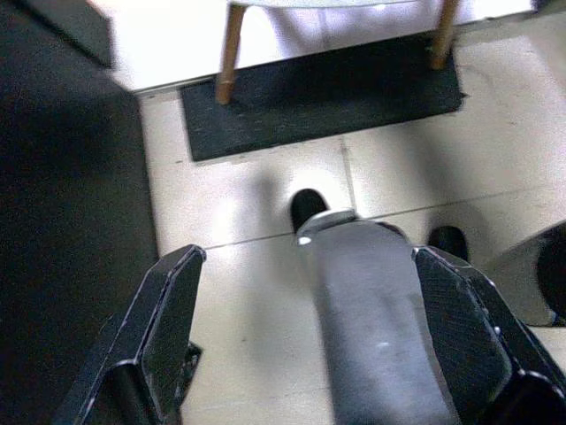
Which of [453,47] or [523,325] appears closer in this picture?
[523,325]

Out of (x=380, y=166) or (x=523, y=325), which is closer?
(x=523, y=325)

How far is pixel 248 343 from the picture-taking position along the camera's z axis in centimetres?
67.4

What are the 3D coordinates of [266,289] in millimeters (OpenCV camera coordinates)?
(-29, 145, 672)

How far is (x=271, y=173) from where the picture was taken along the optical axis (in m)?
0.661

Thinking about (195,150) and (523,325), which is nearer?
(523,325)

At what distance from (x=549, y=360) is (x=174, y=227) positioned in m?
0.665

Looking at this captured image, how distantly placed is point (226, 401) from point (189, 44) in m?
0.655

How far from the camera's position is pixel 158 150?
68.6cm

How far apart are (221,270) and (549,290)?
0.514 m

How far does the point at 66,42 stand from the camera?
0.502 m

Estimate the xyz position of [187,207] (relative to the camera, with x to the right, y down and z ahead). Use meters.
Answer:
(-0.179, -0.006, 0.680)

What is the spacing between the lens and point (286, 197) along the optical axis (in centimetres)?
66.0

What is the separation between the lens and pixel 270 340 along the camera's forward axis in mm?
671

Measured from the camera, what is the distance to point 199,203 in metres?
0.677

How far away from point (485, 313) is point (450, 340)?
0.057ft

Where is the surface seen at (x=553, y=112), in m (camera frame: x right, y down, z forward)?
(0.479, -0.175, 0.632)

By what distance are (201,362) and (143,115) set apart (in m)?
0.476

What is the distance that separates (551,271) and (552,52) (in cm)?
55.6

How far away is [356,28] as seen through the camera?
62.5 centimetres

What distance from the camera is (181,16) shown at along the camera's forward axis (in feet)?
2.127
